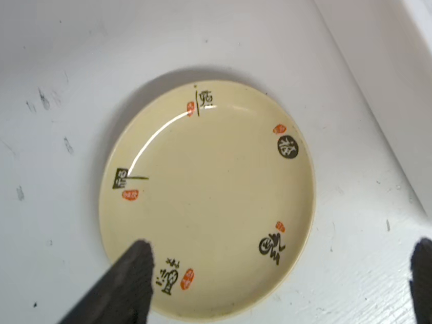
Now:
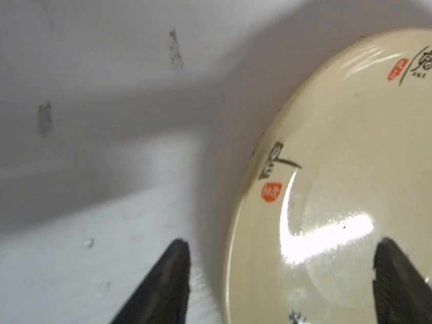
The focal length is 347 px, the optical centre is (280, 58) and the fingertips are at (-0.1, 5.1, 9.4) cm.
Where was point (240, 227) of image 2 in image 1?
[108, 217]
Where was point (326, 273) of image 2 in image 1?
[186, 232]
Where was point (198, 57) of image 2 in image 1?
[80, 144]
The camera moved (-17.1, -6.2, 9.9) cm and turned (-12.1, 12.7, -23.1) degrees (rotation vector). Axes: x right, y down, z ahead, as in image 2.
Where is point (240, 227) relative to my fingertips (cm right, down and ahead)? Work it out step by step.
Match in image 1: (108, 217)
Lens distortion: small
Without the rotation = (108, 217) rotated by (12.1, -12.7, 23.1) degrees = (-29, 52)
Parallax in x = -29 - 240 = -269 px
Pixels from centre = -29 - 280 = -309 px
Depth = (focal length * move right - pixels from centre * move ahead) / parallax = (347 * (-17.1) - (-309) * 9.9) / (-269) = (-5933.7 - (-3059.1)) / (-269) = -2874.6 / (-269) = 10.7 cm
Right of the camera ≈ -1.2 cm
Down from the camera ≈ 4.9 cm
Offset = (right, down, depth) - fingertips = (-1.2, 4.9, 10.7) - (-0.1, 5.1, 9.4) = (-1.1, -0.2, 1.3) cm
Between the fingers? maybe
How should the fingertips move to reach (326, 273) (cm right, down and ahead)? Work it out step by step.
Match in image 1: (186, 232)
Lens distortion: small
Without the rotation = (186, 232) rotated by (12.1, -12.7, 23.1) degrees = (58, 96)
Parallax in x = 58 - 326 = -268 px
Pixels from centre = 58 - 280 = -222 px
Depth = (focal length * move right - pixels from centre * move ahead) / parallax = (347 * (-17.1) - (-222) * 9.9) / (-268) = (-5933.7 - (-2197.8)) / (-268) = -3735.9 / (-268) = 13.9 cm
Right of the camera ≈ 1.8 cm
Down from the camera ≈ 8.1 cm
Offset = (right, down, depth) - fingertips = (1.8, 8.1, 13.9) - (-0.1, 5.1, 9.4) = (1.9, 3.0, 4.5) cm
Between the fingers? no
